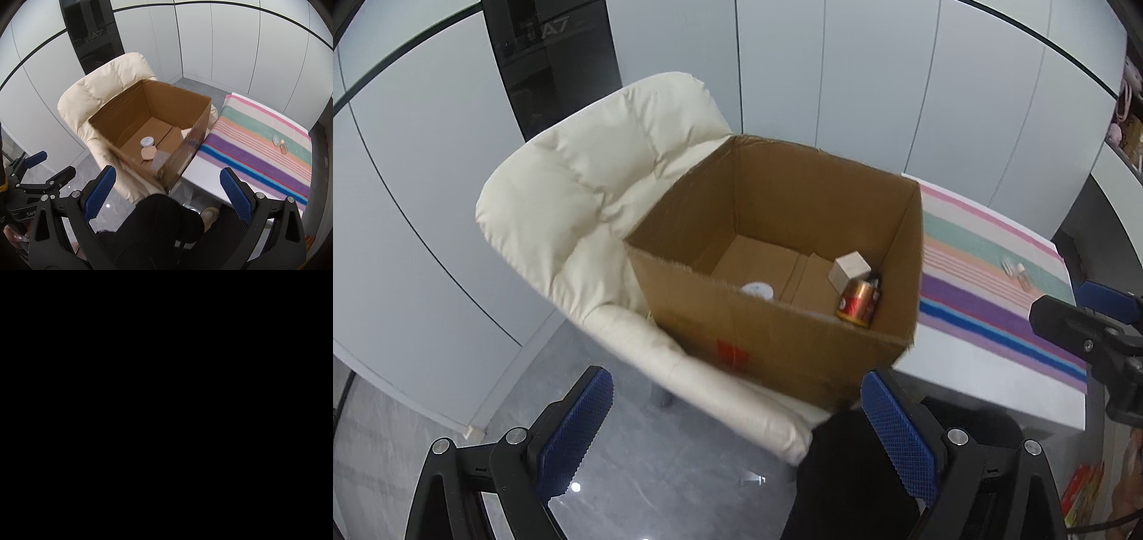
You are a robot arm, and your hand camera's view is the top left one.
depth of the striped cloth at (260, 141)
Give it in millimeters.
426 mm
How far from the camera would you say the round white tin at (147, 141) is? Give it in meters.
0.520 m
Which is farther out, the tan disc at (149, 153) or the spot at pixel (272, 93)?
the spot at pixel (272, 93)
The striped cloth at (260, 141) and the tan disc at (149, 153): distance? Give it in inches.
18.1 in
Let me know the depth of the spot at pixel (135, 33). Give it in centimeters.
83.9 cm
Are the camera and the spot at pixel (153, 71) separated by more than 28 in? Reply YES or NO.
YES
